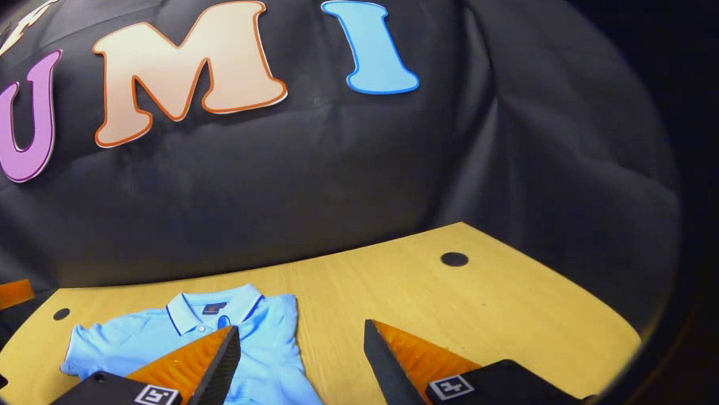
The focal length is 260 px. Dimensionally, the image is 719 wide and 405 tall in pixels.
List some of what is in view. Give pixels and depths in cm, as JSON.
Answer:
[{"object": "shirt", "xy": [267, 403], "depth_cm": 16.0}, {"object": "table", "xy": [505, 308], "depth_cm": 29.7}]

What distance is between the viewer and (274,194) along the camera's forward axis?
0.434 metres

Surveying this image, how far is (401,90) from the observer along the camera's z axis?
48.0 centimetres

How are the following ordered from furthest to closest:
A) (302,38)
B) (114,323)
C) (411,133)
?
(411,133)
(302,38)
(114,323)

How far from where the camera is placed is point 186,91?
1.034ft

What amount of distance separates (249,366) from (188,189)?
336 mm

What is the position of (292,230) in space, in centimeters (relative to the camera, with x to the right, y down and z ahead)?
(-12.6, 5.9, 46.8)

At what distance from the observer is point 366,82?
1.470ft

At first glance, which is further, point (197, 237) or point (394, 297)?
point (197, 237)

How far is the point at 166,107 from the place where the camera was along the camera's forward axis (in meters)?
0.306

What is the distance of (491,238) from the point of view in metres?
0.512

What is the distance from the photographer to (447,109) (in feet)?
1.772

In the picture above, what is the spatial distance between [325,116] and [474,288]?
41.0 centimetres

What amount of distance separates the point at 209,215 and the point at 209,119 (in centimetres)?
19.4

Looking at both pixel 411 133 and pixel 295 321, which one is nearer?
pixel 295 321

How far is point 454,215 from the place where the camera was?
2.093ft

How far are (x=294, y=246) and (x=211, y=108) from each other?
1.084 feet

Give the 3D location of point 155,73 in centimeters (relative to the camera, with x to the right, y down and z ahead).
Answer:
(-32.2, -26.7, 27.6)
